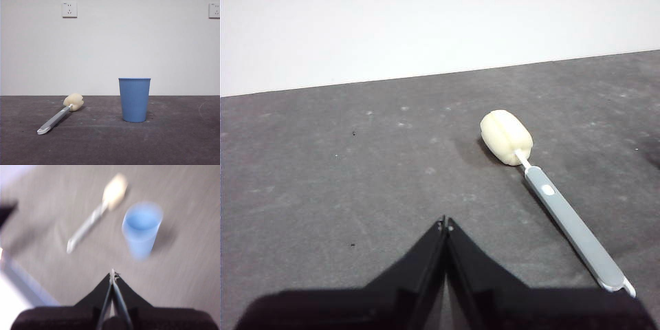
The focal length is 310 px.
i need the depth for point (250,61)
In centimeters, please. 64.1 cm
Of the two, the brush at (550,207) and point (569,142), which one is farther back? point (569,142)
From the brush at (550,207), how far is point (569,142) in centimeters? 18.0 cm
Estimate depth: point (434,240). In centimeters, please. 10.7 cm
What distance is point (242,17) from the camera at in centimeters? 59.8 cm
